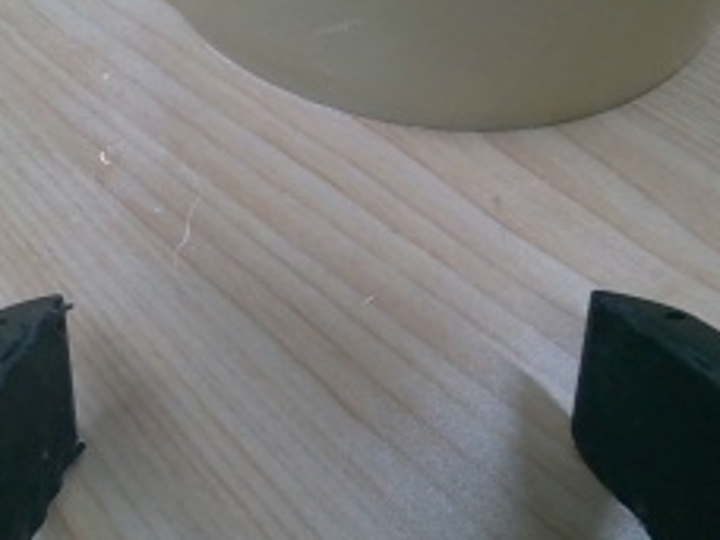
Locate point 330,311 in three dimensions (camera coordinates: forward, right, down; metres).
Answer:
(0.114, -0.005, 0.007)

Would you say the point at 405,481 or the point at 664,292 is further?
the point at 664,292

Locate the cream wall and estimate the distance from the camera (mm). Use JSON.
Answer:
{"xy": [468, 1], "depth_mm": 113}

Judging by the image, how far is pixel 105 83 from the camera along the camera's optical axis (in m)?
0.134

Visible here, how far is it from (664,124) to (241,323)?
93 mm

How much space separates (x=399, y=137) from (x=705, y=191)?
57mm

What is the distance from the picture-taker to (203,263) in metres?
0.116

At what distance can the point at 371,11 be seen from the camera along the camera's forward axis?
117mm

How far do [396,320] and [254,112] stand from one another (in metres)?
0.051

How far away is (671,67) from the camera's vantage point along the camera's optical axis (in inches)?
5.73

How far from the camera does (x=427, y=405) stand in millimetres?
108

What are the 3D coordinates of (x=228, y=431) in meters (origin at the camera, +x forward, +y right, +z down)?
(0.101, -0.020, 0.024)

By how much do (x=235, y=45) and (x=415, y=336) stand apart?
0.070 metres

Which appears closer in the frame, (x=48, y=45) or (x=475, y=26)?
(x=475, y=26)

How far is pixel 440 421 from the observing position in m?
0.107

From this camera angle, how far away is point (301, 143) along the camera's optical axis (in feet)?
0.431

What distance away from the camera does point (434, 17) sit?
115 mm

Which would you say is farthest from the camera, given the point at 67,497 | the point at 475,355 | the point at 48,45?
the point at 48,45
